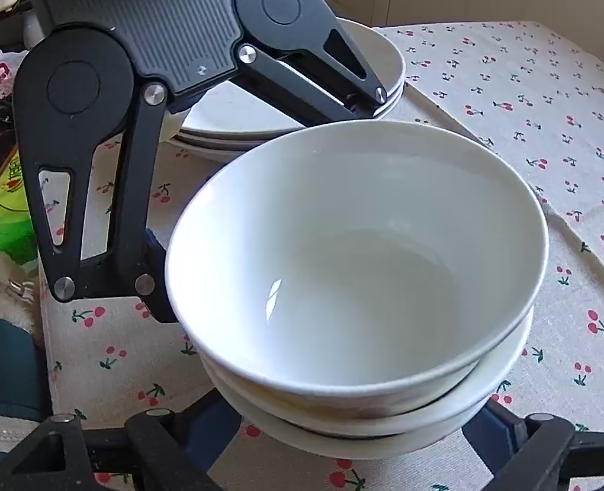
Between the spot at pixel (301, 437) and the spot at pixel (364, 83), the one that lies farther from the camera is the spot at pixel (364, 83).
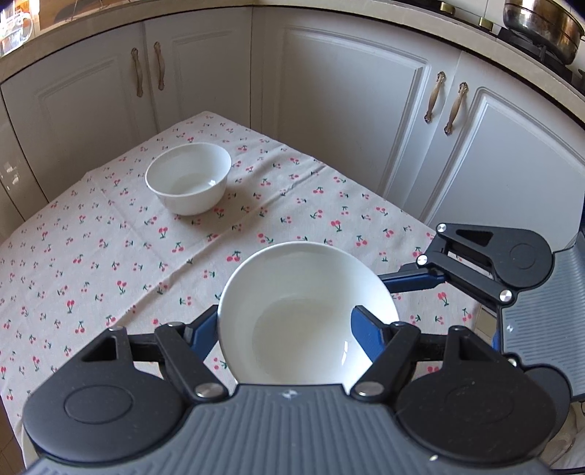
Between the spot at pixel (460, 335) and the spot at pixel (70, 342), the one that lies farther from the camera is the spot at pixel (70, 342).
